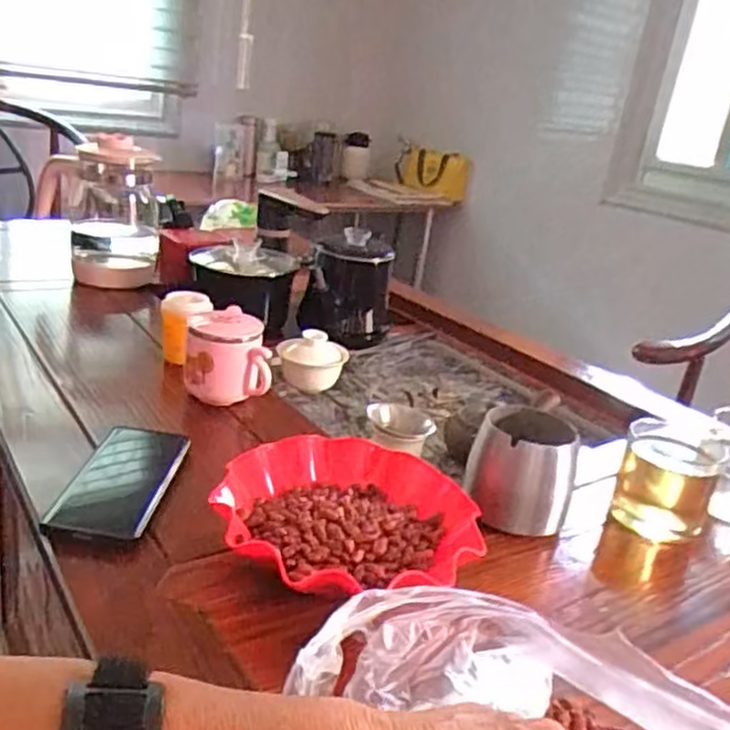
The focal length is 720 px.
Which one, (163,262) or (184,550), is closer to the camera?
(184,550)

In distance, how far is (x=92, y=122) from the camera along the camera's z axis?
219.2 centimetres

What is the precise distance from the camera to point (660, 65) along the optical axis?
1997mm

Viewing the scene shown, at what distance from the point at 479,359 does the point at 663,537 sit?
0.488 m

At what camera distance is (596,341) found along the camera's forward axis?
221.6 centimetres

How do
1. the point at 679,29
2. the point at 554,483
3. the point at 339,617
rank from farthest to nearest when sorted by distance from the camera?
the point at 679,29, the point at 554,483, the point at 339,617

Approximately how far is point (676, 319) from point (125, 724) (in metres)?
2.086

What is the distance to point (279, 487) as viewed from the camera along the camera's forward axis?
58.4cm

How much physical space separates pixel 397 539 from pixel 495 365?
0.582 metres

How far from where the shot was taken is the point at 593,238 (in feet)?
7.159

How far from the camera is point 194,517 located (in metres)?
0.556

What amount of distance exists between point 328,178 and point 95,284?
1.783 meters

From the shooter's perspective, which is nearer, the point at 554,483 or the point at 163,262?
the point at 554,483

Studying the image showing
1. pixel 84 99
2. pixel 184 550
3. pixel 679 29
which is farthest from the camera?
pixel 84 99

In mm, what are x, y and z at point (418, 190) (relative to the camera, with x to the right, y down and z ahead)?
(184, -629, 2574)

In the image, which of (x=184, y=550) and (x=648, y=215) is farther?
(x=648, y=215)

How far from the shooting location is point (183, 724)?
10.48 inches

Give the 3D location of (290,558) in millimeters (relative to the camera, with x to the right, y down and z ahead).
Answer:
(-51, 128, 478)

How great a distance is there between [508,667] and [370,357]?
66.3 cm

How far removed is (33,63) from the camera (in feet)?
6.614

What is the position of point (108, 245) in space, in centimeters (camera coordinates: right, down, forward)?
(-40.1, -18.8, 108.3)

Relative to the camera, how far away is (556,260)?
7.335ft

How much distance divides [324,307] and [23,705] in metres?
0.775
